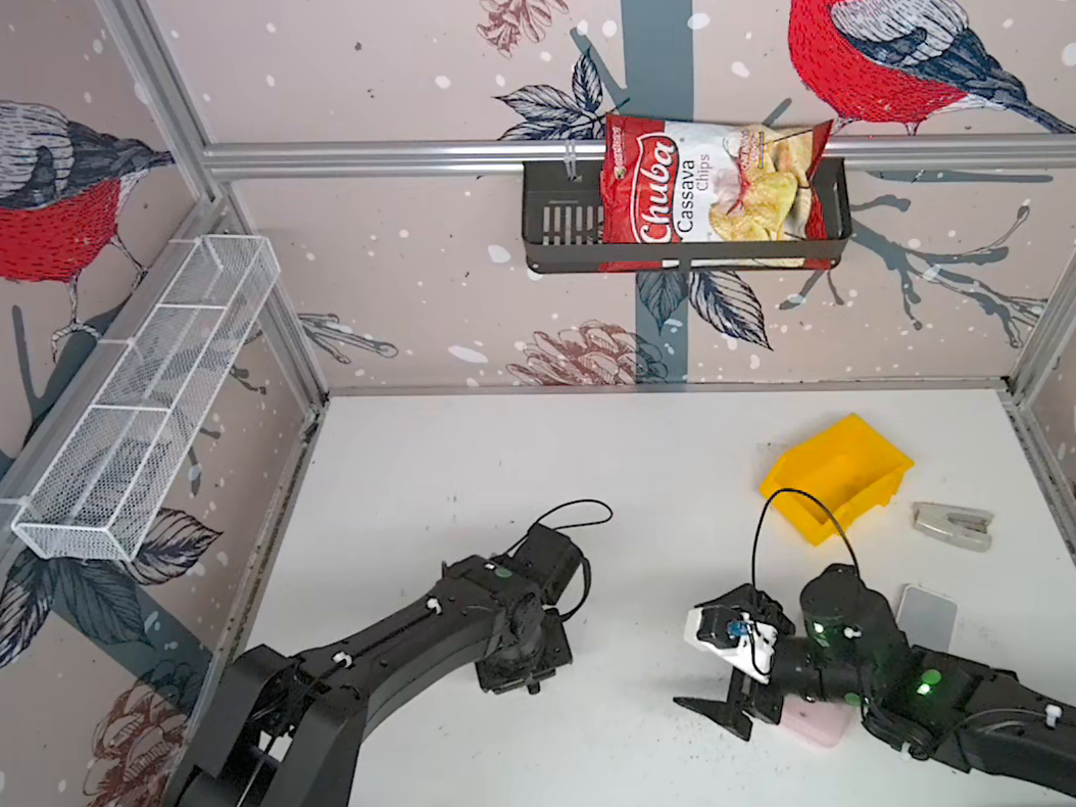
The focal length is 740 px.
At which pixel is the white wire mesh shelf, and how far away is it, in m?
(101, 497), 0.709 m
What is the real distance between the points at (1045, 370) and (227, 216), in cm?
124.6
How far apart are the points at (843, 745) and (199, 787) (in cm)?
66.6
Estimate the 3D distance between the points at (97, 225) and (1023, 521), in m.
1.22
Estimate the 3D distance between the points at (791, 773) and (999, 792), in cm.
23.4
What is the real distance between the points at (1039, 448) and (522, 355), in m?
0.86
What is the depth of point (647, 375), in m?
1.26
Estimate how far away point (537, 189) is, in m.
0.92
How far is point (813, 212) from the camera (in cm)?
90.0
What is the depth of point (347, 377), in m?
1.25
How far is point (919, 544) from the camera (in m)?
1.05
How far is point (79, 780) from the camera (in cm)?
75.9
